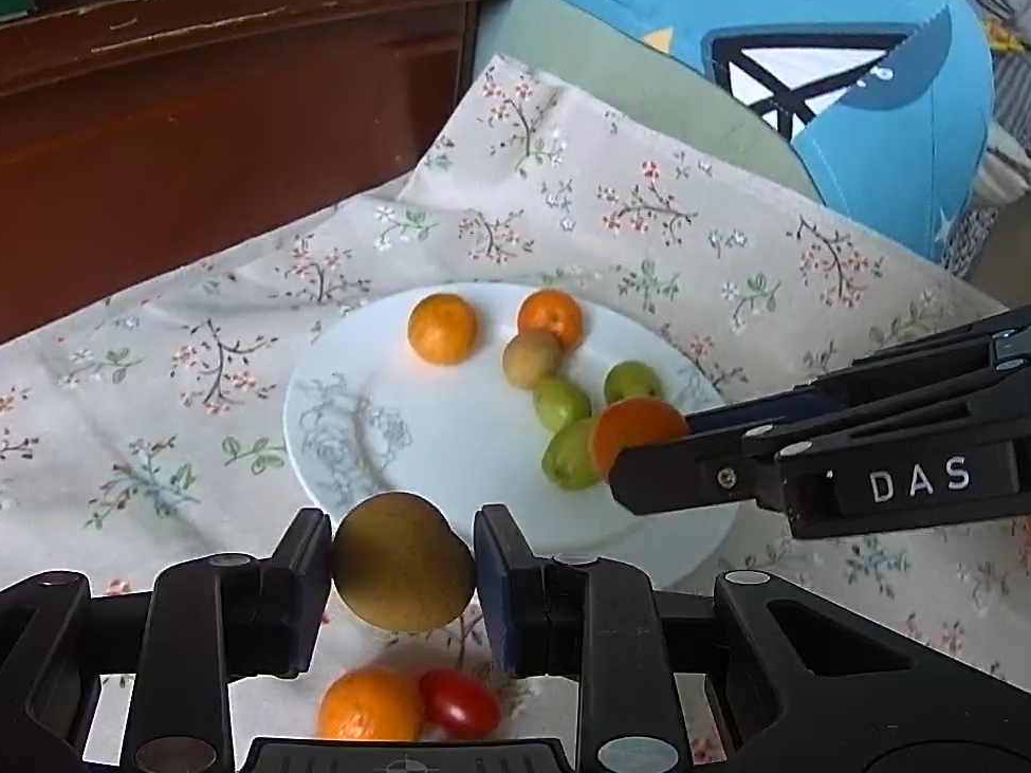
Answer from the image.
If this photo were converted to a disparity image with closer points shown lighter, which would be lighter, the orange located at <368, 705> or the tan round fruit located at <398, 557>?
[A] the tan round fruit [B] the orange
A
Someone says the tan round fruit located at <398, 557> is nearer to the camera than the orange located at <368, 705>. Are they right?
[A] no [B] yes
B
